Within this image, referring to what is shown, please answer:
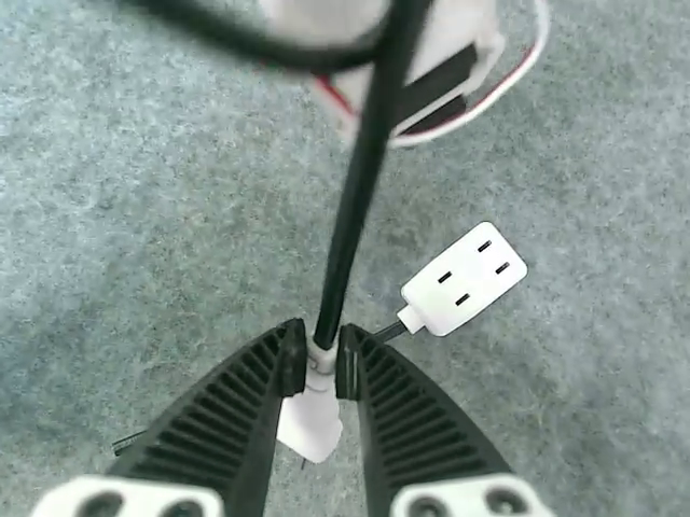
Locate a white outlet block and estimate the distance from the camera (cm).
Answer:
(464, 280), 20.7 cm

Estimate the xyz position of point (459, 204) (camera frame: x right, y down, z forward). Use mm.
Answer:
(50, -27, 233)

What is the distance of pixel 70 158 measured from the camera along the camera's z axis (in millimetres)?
226

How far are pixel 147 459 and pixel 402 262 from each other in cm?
15.9

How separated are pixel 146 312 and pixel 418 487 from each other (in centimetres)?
17.3

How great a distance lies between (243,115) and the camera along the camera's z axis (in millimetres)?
234

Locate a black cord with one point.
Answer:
[361,183]

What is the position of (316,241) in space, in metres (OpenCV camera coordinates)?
(-0.018, -0.008, 0.226)

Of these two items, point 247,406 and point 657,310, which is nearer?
point 247,406

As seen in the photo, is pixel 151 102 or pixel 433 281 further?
pixel 151 102

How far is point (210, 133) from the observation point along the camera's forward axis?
23.2 cm

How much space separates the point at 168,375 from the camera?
213mm

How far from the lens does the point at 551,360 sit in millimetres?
223

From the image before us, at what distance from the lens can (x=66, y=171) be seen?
22.5 cm

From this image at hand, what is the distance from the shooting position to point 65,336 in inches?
8.41

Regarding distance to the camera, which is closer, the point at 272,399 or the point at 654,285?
the point at 272,399

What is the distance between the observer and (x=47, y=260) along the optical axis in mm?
218

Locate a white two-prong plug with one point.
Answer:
(311, 425)

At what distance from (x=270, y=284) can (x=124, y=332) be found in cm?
6.6

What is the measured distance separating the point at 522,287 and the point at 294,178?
0.12m
